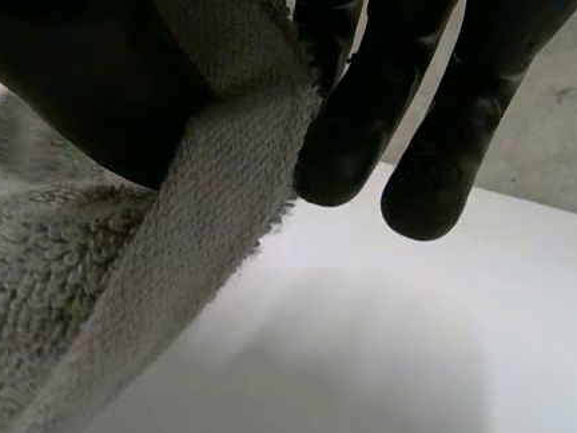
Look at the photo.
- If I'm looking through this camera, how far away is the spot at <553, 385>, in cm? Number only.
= 22.6
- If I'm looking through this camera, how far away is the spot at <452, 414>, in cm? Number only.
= 19.4
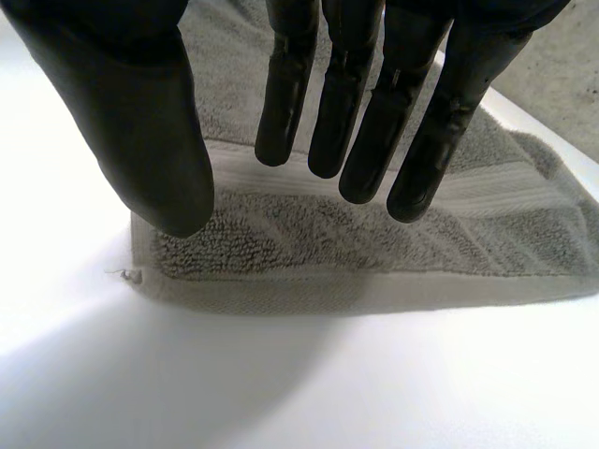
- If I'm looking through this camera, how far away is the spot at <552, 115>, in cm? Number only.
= 62.2
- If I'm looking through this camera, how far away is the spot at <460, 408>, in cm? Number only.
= 14.9
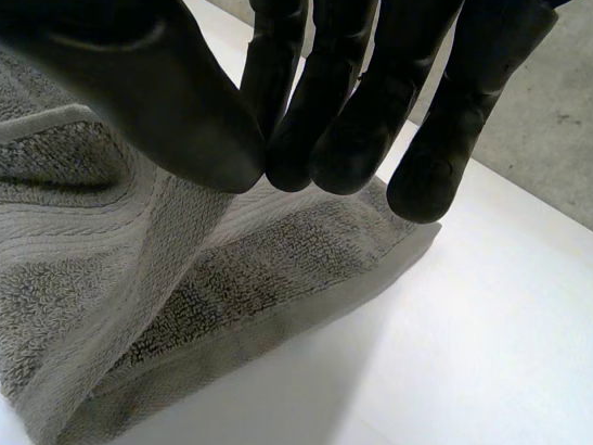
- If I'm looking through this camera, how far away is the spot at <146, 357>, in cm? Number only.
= 15.9
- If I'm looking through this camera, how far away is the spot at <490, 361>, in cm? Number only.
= 25.4
